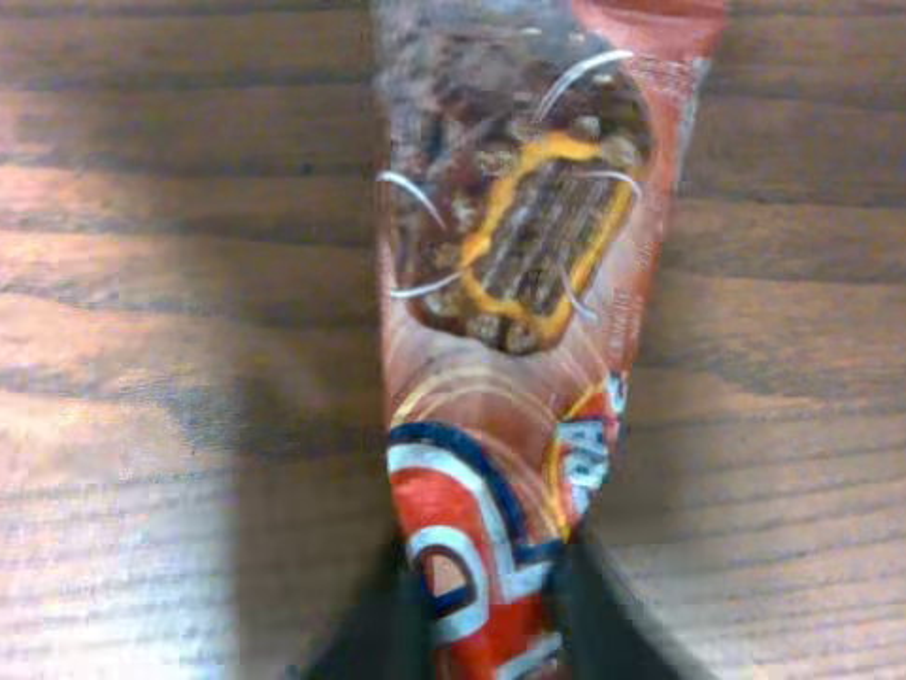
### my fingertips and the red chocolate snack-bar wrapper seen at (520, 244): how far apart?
approximately 50 mm

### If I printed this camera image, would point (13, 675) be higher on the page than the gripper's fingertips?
no

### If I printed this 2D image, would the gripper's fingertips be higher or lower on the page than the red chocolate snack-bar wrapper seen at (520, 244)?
lower

